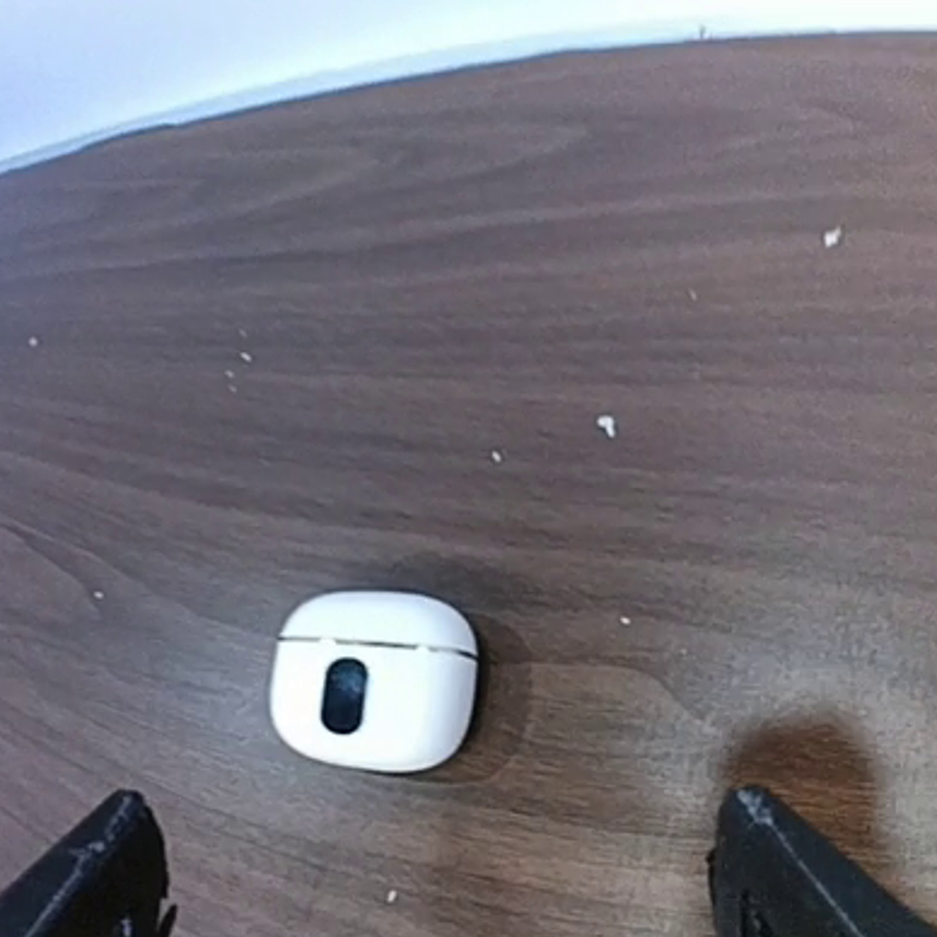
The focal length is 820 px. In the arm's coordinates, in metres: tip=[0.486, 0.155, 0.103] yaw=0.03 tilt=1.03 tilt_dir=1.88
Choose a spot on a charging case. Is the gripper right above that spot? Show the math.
Charging case: at (373, 689)
Spot straight below the gripper: (614, 844)
Gap right in the picture: about -0.049 m
Gap up in the picture: about 0.039 m
Picture right, in the arm's axes = (cos(yaw), sin(yaw)) = (cos(0.03), sin(0.03)) = (1.000, 0.030)
Picture up, in the arm's axes = (-sin(yaw), cos(yaw)) = (-0.030, 1.000)
Move = gap right * picture right + gap up * picture up = -0.049 * (1.000, 0.030) + 0.039 * (-0.030, 1.000) = (-0.050, 0.038) m
New position = tip + move = (0.486, 0.155) + (-0.050, 0.038) = (0.436, 0.193) m
Length of the move = sqrt((-0.050)^2 + 0.038^2) = 0.063 m
Lined up (within 0.02 m)? 0.063 >= 0.02, so no
